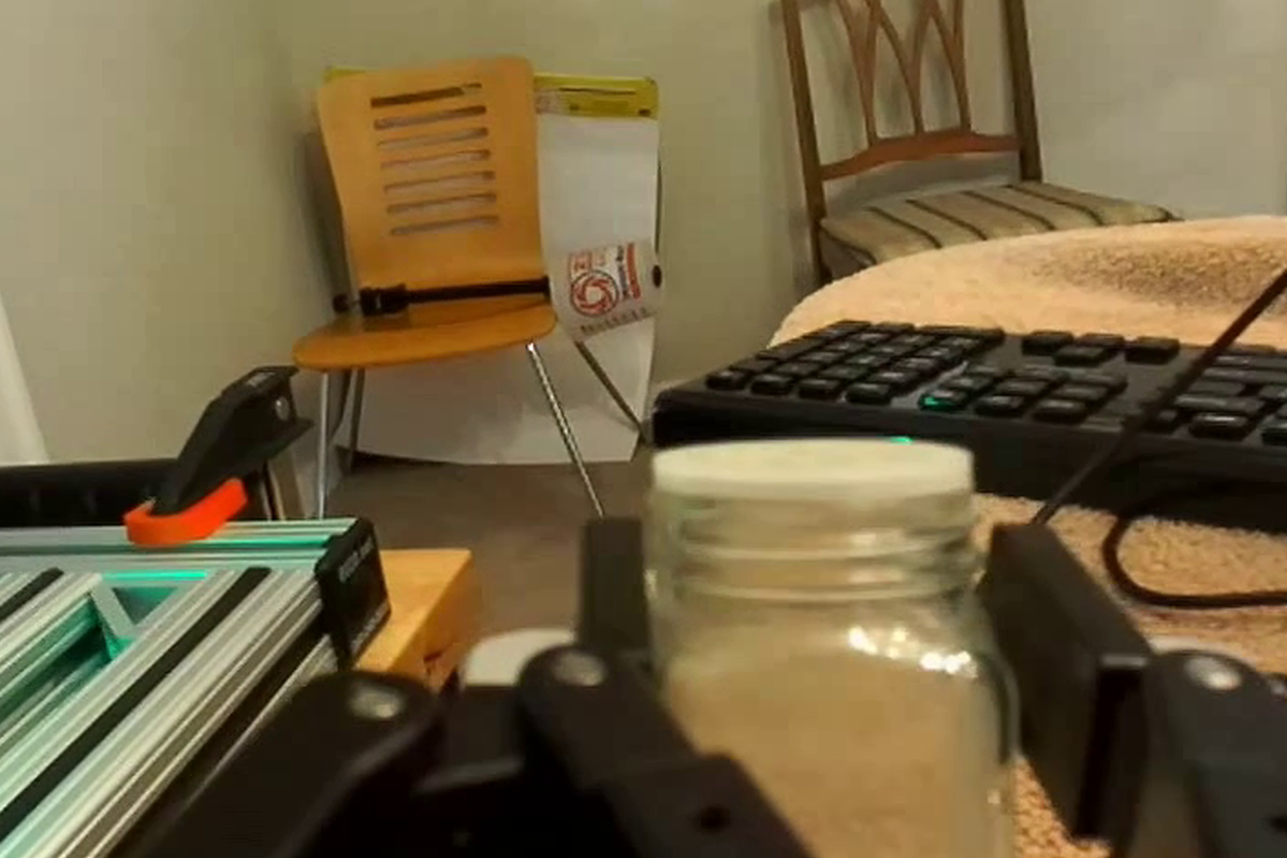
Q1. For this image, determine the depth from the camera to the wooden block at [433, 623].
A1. About 45.8 cm

